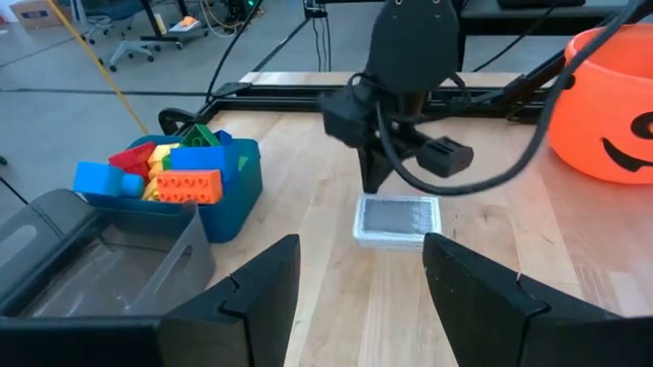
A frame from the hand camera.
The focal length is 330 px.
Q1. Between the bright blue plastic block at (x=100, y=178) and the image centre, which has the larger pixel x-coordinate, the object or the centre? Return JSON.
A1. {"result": "the centre"}

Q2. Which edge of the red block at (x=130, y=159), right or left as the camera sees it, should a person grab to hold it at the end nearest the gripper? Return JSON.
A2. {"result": "right"}

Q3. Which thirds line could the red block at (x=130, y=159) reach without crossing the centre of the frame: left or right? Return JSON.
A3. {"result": "left"}

